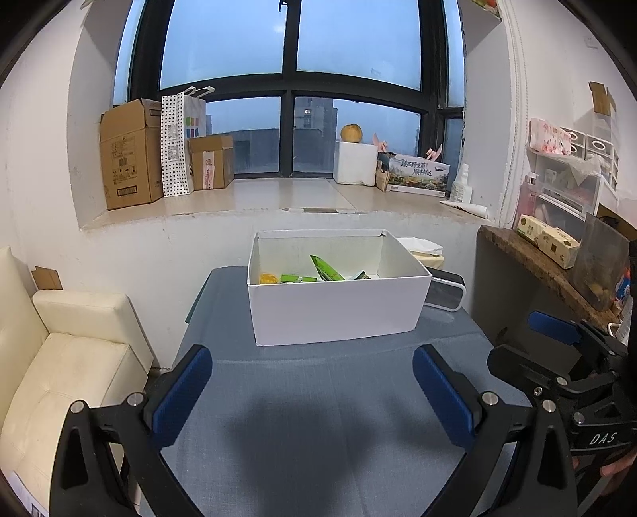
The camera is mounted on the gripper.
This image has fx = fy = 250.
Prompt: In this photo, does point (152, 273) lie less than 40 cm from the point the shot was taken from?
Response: No.

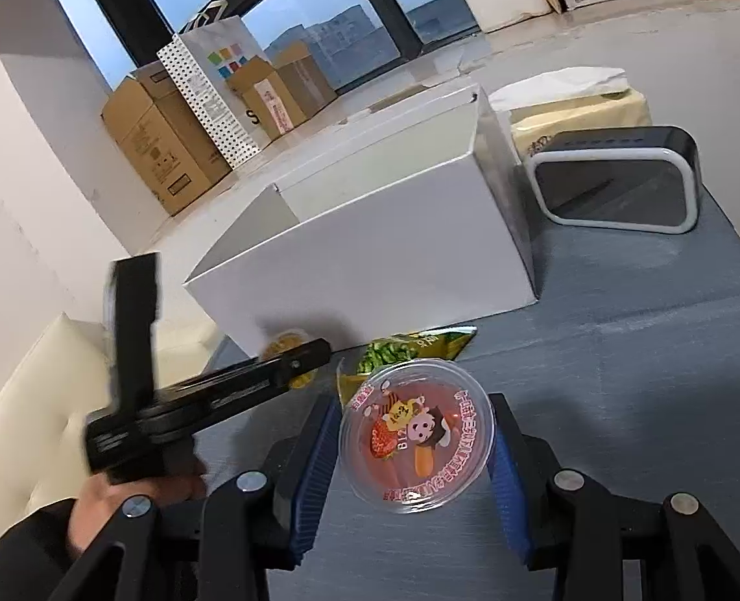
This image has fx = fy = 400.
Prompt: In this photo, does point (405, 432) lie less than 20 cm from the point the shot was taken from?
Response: Yes.

